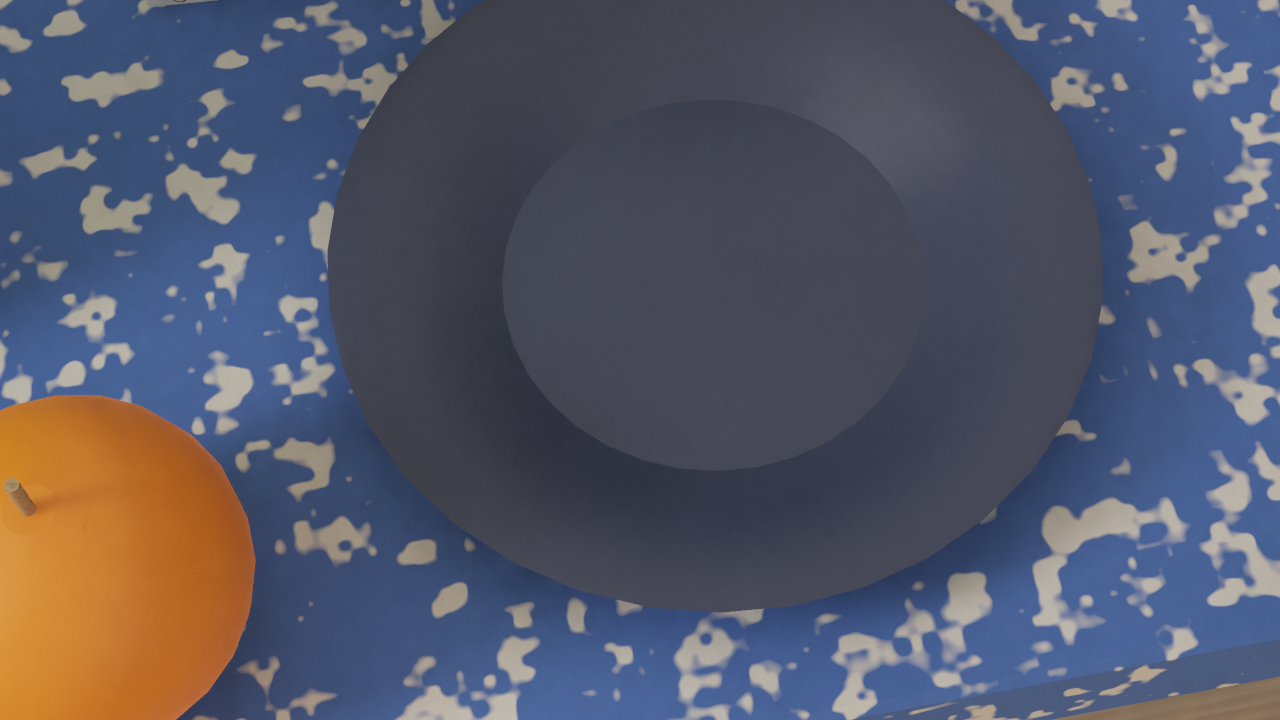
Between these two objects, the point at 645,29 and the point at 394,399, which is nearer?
the point at 394,399

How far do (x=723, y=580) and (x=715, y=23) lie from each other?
0.125m

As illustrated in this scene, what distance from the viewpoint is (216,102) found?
18.06 inches

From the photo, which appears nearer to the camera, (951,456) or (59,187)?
(951,456)

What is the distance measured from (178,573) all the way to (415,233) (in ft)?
0.321

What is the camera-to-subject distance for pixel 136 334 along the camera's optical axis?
434 millimetres

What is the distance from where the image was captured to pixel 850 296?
1.412 ft

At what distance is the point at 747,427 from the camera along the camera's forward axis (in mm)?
418

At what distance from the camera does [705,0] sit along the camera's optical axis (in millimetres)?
452

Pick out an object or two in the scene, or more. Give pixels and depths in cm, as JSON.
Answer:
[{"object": "plate", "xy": [715, 288], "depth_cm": 43.2}]

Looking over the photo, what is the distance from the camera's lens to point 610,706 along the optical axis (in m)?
0.398

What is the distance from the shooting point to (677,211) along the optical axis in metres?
0.440

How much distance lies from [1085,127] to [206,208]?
18.3 centimetres

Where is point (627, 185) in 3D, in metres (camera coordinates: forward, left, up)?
(0.443, 0.003, 0.036)

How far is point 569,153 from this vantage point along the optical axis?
1.465ft

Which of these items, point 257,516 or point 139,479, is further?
point 257,516

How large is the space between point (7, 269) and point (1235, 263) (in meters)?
0.249

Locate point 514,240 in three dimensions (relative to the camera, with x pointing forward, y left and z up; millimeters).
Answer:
(438, 25, 24)
